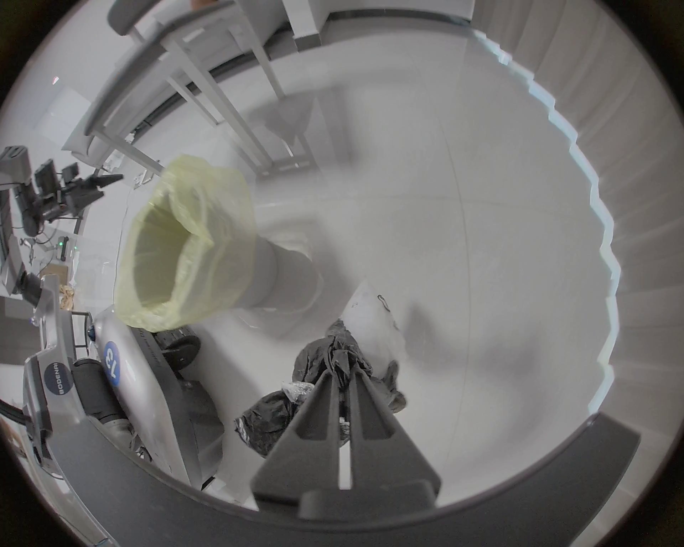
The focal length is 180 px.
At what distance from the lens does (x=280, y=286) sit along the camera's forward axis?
1.386ft

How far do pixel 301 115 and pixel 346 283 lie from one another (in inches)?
22.82

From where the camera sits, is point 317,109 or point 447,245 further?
point 317,109

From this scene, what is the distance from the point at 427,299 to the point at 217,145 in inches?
35.27

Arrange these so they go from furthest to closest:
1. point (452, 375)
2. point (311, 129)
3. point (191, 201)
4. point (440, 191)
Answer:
point (311, 129)
point (440, 191)
point (452, 375)
point (191, 201)

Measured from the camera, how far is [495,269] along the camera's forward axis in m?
0.344

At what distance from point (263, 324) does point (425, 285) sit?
38.0cm

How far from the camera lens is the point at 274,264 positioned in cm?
41.6

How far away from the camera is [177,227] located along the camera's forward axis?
281 mm

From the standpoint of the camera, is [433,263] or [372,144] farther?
[372,144]

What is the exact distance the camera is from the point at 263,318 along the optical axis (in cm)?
41.9

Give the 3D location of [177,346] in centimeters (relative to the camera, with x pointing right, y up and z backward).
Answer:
(-41.6, -18.4, -35.4)

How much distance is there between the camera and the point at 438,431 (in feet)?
1.045

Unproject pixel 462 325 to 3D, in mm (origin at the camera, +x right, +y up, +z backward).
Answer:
(259, -110, -345)

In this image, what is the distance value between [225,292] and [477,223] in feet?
1.714

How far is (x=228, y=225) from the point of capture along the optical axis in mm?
226

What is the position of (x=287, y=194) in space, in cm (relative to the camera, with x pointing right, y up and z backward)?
(-14.2, 20.7, -45.2)

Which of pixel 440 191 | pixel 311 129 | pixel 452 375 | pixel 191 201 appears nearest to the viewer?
pixel 191 201

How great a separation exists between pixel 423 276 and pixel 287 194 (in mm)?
389

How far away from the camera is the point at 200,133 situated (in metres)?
0.601

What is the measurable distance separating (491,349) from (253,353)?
0.566 meters

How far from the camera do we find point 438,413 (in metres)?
0.327
